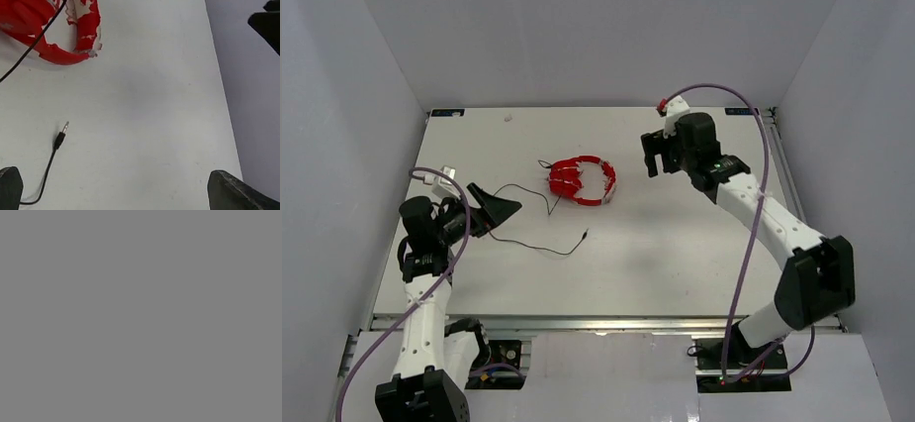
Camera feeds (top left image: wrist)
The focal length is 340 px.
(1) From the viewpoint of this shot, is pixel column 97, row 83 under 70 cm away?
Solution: yes
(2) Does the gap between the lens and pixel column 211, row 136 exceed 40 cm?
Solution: yes
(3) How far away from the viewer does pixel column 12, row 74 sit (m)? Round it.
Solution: The camera is 0.36 m from pixel column 12, row 74.
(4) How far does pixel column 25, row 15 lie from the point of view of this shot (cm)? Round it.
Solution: Around 31 cm.
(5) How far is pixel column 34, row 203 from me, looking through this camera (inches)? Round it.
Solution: The depth is 13 in.
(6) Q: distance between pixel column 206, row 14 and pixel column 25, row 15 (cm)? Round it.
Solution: About 65 cm, straight-line.
